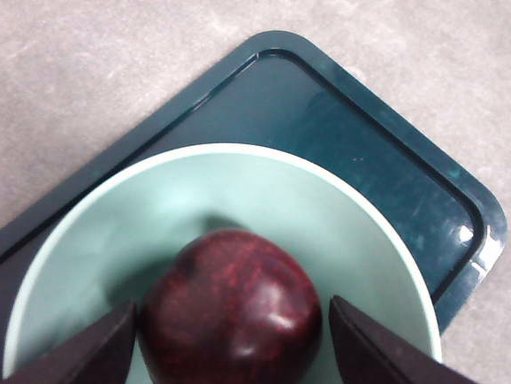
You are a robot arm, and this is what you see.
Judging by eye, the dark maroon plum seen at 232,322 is 10.3 cm from the camera.
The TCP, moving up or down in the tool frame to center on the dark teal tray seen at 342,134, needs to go 3.7 cm up.
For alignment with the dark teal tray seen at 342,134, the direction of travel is right.
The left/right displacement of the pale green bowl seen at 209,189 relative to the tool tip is 1.0 cm to the left.
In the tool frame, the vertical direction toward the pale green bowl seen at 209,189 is up.
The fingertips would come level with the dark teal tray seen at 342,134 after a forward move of 10.2 cm.
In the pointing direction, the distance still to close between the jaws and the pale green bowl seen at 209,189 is 3.9 cm.
